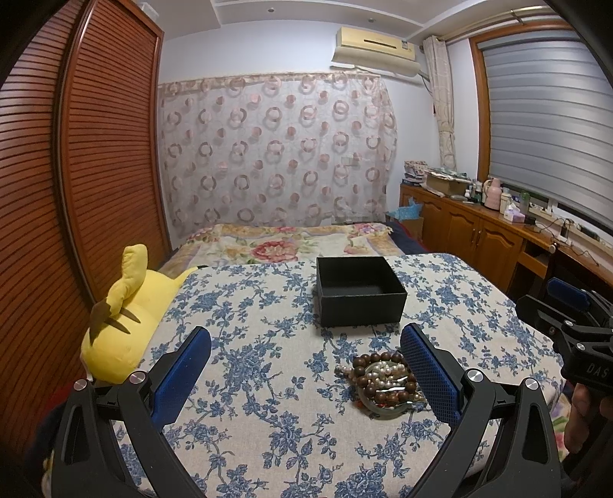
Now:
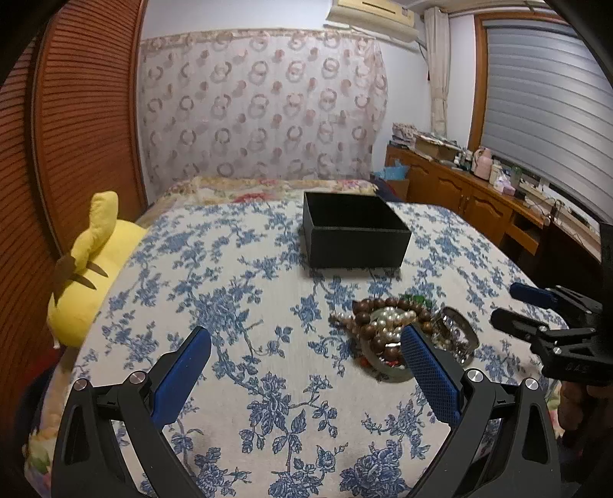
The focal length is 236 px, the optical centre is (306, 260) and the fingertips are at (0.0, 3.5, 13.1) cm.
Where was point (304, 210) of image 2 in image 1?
[317, 273]
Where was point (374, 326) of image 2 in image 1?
[368, 377]
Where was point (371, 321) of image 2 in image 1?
[366, 373]
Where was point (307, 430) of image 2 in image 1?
[313, 453]
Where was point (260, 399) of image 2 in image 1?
[279, 430]
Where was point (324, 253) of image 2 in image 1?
[332, 315]
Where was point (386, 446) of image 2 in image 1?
[373, 467]
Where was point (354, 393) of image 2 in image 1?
[350, 427]
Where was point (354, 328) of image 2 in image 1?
[354, 378]
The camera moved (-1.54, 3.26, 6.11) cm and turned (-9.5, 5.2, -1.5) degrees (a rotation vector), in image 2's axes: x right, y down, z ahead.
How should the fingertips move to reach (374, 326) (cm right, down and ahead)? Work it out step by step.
Same point in image 1: (368, 377)
Lens distortion: too large to triangulate
Estimated depth ≈ 19.5 cm
Right of the camera ≈ 6.0 cm
Down from the camera ≈ 5.7 cm
From the fingertips = (right, down, depth) - fingertips = (6.0, 5.7, 19.5) - (0.0, 3.5, 13.1) = (6.0, 2.2, 6.4) cm
Would the fingertips close on that exact spot? no
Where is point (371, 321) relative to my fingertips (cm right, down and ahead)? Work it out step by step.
Same point in image 1: (366, 373)
Lens distortion: too large to triangulate
Estimated depth ≈ 20.0 cm
Right of the camera ≈ 5.8 cm
Down from the camera ≈ 5.4 cm
From the fingertips = (right, down, depth) - fingertips = (5.8, 5.4, 20.0) - (0.0, 3.5, 13.1) = (5.8, 1.9, 6.9) cm
Would the fingertips close on that exact spot? no
